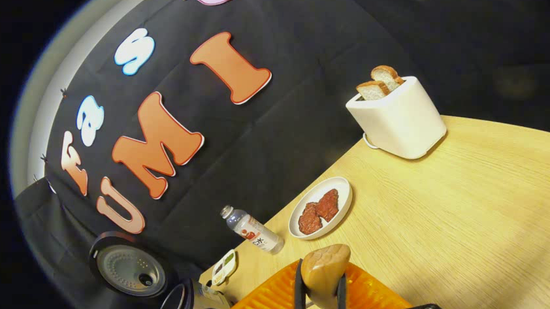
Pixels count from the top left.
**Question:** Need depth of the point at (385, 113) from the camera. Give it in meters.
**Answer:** approx. 0.326 m

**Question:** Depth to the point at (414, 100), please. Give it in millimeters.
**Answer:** approx. 298 mm

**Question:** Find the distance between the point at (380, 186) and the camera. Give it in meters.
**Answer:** approx. 0.385 m

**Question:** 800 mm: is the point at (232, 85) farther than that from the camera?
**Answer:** no

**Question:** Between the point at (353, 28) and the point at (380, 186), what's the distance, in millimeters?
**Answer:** approx. 588 mm

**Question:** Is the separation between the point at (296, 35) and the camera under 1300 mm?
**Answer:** yes

